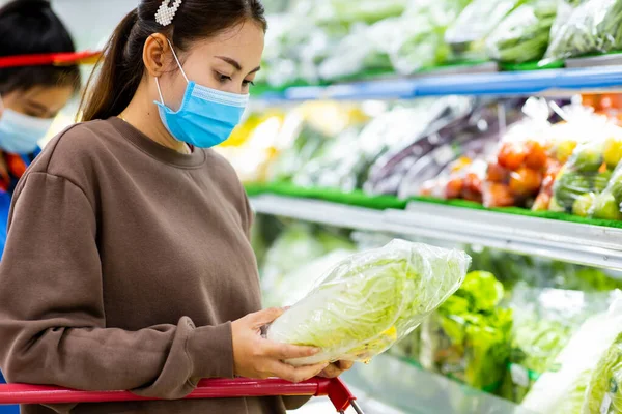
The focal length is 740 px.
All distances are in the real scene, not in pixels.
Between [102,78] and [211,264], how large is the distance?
581 mm

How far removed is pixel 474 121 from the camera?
3.34m

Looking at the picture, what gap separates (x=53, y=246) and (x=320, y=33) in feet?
10.0

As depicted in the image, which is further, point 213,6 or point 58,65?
point 58,65

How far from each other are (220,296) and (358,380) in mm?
1762

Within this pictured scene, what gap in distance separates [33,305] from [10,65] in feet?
4.46

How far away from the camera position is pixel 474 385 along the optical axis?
274 centimetres

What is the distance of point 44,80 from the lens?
2.56 m

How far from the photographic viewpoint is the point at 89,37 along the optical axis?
5.39m

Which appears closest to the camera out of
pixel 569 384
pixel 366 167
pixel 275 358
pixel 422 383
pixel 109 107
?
pixel 275 358

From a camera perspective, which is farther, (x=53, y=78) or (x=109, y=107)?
(x=53, y=78)

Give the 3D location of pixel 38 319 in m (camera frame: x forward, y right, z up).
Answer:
(1.47, -0.54, -0.22)

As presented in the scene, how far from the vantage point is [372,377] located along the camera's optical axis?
10.8ft

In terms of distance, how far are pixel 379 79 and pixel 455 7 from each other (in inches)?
19.1

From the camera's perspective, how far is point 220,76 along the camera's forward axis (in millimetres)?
1772

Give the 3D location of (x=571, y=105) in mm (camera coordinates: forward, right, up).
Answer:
(2877, 1012, 396)

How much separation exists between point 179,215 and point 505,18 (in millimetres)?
1816

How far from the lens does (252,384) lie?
5.12 ft

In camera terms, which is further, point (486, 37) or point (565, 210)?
point (486, 37)

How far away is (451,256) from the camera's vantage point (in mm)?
1631

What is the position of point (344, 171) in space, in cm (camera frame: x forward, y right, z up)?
(379, 17, 18)

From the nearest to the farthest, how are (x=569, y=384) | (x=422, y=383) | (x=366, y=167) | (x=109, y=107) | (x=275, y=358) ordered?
(x=275, y=358)
(x=109, y=107)
(x=569, y=384)
(x=422, y=383)
(x=366, y=167)

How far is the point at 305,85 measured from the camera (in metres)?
4.04
